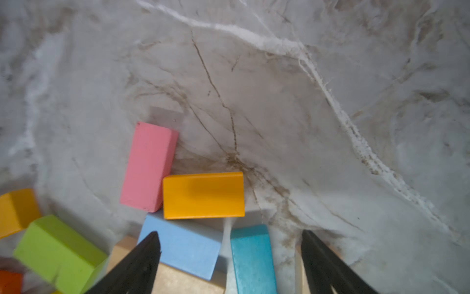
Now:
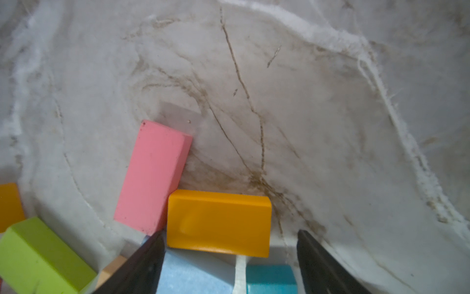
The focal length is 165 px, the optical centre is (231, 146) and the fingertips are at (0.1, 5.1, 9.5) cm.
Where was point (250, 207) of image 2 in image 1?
[227, 178]
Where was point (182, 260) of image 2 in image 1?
[179, 228]
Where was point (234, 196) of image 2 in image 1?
[215, 174]
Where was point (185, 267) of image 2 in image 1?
[181, 233]
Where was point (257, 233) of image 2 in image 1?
[235, 198]
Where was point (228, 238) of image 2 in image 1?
[213, 206]
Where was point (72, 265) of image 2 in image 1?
[87, 249]
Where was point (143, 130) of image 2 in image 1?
[138, 129]
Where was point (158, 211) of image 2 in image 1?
[156, 191]
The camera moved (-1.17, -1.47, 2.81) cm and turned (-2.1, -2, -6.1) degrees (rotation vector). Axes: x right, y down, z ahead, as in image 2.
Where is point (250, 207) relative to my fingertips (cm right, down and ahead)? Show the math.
Match in image 1: (227, 178)
Lens distortion: small
Corrected for the turn = (227, 178) rotated by (2.1, 2, 6.1) degrees = (230, 171)
Parallax in y = 171 - 207 = -36 px
Pixels from centre = 171 - 146 = 25 px
Depth = (focal length * move down - pixels from centre * move ahead) / parallax = (165 * (-1.47) - 25 * 2.81) / (-36) = (-242.55 - 70.25) / (-36) = -312.8 / (-36) = 8.7 cm
Right of the camera ≈ 1.0 cm
Down from the camera ≈ 3.0 cm
From the fingertips = (right, down, depth) - fingertips = (1.0, 3.0, 8.7) - (0.1, 5.1, 9.5) = (0.9, -2.1, -0.8) cm
Between the fingers? no
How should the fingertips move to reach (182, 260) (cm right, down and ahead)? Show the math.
Match in image 1: (179, 228)
Lens distortion: small
Corrected for the turn = (179, 228) rotated by (2.1, 2, 6.1) degrees = (178, 214)
Parallax in y = 214 - 260 = -46 px
Pixels from centre = 214 - 146 = 68 px
Depth = (focal length * move down - pixels from centre * move ahead) / parallax = (165 * (-1.47) - 68 * 2.81) / (-46) = (-242.55 - 191.08) / (-46) = -433.63 / (-46) = 9.4 cm
Right of the camera ≈ -2.8 cm
Down from the camera ≈ 6.1 cm
From the fingertips = (right, down, depth) - fingertips = (-2.8, 6.1, 9.4) - (0.1, 5.1, 9.5) = (-2.9, 1.0, -0.1) cm
Between the fingers? maybe
